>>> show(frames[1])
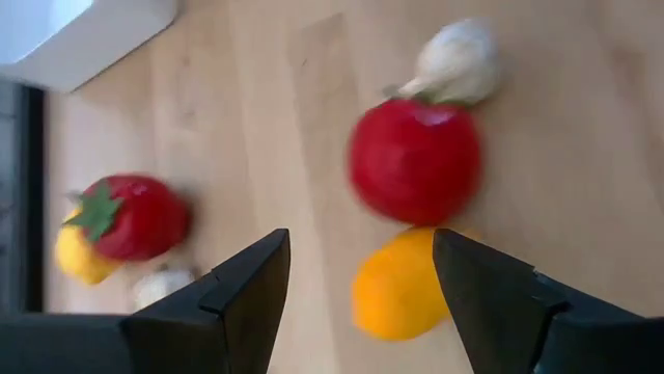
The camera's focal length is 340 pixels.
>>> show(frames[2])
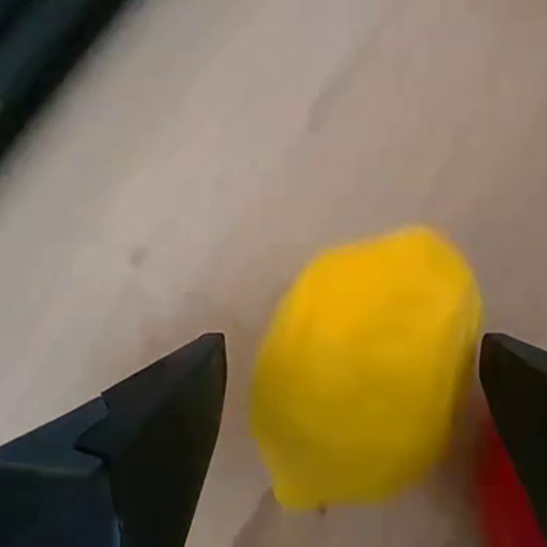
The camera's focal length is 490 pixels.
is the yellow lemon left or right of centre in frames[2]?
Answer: right
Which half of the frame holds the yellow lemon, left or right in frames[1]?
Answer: left
